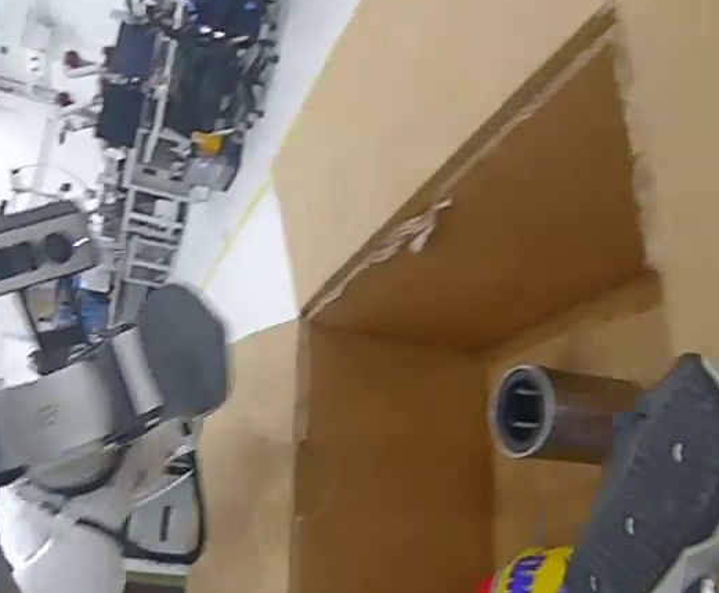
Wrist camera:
Query: Who is nearer to the camera, the spot at pixel (463,109) or the spot at pixel (365,396)?
Result: spot at pixel (463,109)
Query: Determine whether the spot at pixel (469,170) or the spot at pixel (416,322) is closer to the camera.
Result: spot at pixel (469,170)
Query: The spot at pixel (404,249) and the spot at pixel (220,396): which is further from the camera?
Result: spot at pixel (404,249)
Query: how far is it the spot at pixel (463,109) to the spot at pixel (231,83)
(Unit: inches) Leave out the unit.
Result: 195.3
Query: What's the distance to the spot at pixel (231,83) from the camera position? (Unit: inches) Leave out the unit.
Result: 194.1
